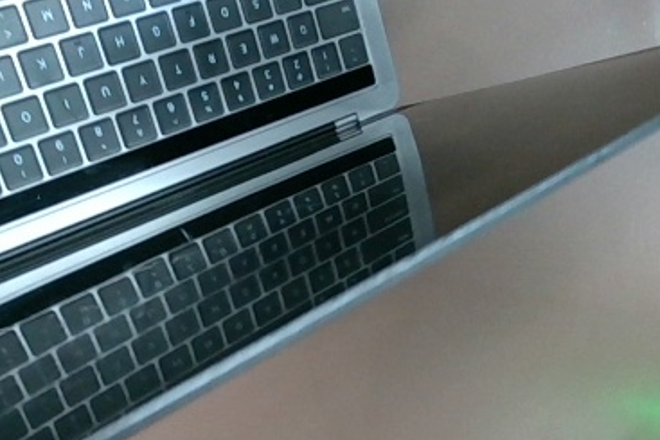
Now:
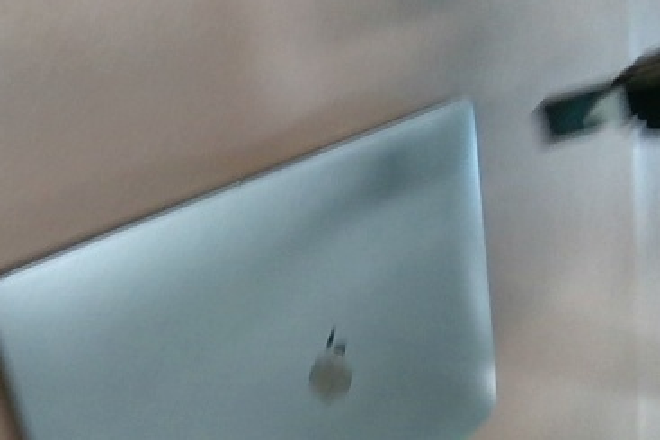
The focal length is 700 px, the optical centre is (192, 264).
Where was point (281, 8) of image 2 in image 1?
out of view
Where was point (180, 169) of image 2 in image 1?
out of view
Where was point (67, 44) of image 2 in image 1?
out of view
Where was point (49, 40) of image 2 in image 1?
out of view
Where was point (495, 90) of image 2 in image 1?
out of view
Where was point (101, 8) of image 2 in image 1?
out of view
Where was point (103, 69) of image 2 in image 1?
out of view
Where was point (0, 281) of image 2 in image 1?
out of view
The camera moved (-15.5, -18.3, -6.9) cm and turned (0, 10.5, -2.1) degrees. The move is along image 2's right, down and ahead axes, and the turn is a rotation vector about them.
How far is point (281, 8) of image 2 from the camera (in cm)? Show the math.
In image 1: out of view, so can't triangulate
Depth: about 32.0 cm
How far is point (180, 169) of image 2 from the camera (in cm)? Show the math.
In image 1: out of view, so can't triangulate
Depth: about 29.6 cm
